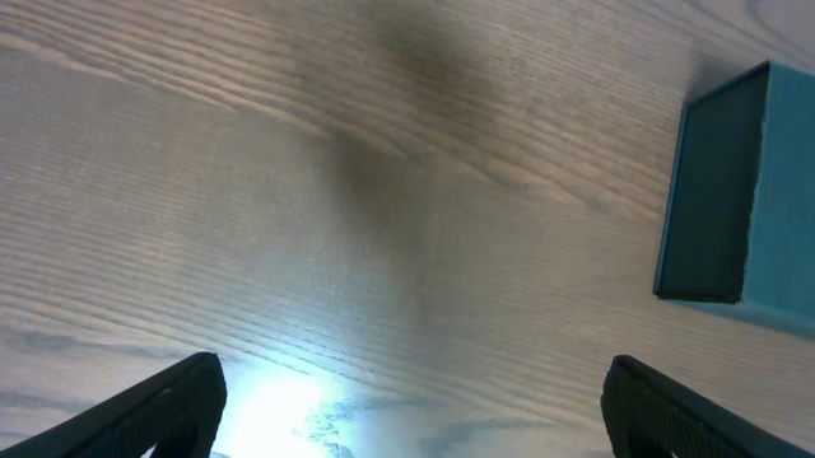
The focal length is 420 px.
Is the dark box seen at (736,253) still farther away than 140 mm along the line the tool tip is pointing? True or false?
True

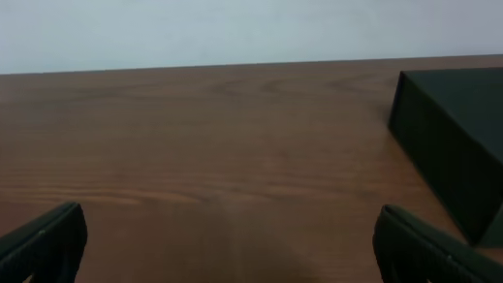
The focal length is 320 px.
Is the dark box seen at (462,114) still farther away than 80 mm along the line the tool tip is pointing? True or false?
True

